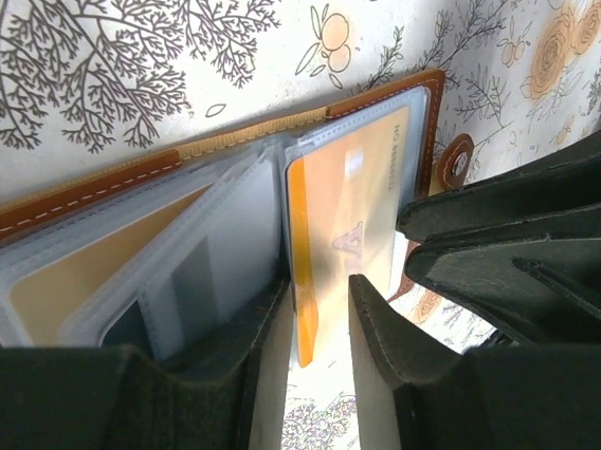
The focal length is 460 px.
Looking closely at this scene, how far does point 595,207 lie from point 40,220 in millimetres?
144

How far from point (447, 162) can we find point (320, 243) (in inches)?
3.17

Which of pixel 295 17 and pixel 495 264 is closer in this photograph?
pixel 295 17

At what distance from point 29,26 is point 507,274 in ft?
0.453

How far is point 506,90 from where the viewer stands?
20.2 cm

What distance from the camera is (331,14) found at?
119 mm

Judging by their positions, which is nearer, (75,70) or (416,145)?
(75,70)

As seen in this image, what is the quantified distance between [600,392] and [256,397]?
0.057 meters

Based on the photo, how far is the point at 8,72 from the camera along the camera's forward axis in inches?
3.18

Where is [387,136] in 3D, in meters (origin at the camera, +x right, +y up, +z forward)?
(0.029, 0.029, 0.148)

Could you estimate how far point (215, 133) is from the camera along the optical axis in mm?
113

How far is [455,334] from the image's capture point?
0.307 meters

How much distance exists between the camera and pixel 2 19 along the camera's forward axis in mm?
77

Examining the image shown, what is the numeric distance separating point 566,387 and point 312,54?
0.108 m

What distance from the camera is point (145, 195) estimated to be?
0.103 metres

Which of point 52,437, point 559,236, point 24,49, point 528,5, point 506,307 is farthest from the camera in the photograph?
point 528,5

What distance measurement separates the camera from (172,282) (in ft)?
0.357

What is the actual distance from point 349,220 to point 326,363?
80mm

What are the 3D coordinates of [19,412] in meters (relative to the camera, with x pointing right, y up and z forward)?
(-0.019, -0.013, 0.032)

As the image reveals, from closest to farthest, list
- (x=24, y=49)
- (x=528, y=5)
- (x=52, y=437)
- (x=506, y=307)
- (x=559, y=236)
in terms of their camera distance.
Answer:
(x=52, y=437)
(x=24, y=49)
(x=559, y=236)
(x=506, y=307)
(x=528, y=5)

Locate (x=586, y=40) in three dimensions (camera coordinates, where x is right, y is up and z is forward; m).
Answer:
(0.158, 0.102, 0.239)

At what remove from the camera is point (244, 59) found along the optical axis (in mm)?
109

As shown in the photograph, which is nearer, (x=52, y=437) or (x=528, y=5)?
(x=52, y=437)
